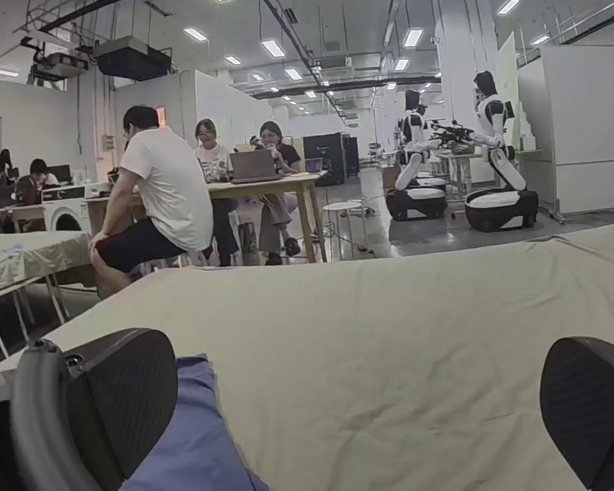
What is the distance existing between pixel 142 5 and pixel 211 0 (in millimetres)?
1756

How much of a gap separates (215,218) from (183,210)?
118.4cm

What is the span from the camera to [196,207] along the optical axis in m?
1.72

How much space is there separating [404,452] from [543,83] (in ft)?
11.56

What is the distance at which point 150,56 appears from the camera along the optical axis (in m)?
5.79

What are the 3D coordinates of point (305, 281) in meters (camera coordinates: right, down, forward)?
(-0.005, 0.116, 1.098)

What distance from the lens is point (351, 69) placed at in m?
8.31

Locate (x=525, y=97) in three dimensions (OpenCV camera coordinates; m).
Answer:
(2.492, -1.622, 3.022)

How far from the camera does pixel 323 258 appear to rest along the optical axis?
105.73 inches

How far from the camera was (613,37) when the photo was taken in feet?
14.94

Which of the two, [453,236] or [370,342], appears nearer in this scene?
[370,342]

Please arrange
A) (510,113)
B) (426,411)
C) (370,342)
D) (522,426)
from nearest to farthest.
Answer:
1. (522,426)
2. (426,411)
3. (370,342)
4. (510,113)

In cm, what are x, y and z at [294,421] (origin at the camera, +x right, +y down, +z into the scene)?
(-2.7, 27.8, 49.5)

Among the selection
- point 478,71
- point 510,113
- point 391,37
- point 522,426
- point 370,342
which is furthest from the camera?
point 391,37

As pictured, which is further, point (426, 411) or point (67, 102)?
point (67, 102)

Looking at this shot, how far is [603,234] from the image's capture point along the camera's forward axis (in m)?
0.94

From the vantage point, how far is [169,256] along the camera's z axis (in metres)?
1.70

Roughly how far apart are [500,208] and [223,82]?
773.0 centimetres

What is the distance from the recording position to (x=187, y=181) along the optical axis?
1668mm

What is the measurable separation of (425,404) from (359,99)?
28.793 ft

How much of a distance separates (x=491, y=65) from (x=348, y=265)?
5.75 metres

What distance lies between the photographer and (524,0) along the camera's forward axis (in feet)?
18.20

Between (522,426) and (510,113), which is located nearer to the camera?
(522,426)
